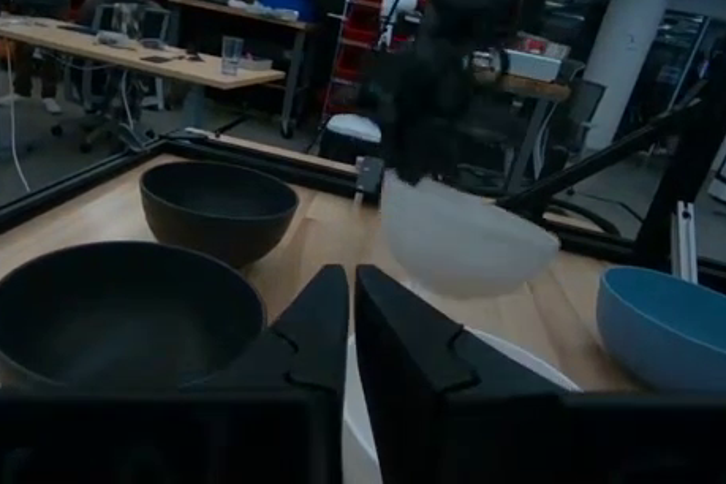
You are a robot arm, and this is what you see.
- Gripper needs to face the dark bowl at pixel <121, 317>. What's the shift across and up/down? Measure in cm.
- 13.6 centimeters left, then 13.1 centimeters down
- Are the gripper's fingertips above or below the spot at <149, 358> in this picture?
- above
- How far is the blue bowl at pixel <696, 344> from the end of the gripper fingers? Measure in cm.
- 41.0 centimeters
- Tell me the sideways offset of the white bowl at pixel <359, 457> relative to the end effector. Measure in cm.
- 1.2 centimeters right
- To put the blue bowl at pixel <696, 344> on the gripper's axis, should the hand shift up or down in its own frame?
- down
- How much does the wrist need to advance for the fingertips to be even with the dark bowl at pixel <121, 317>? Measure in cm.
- 19.6 centimeters
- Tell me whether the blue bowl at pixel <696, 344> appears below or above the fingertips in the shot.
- below
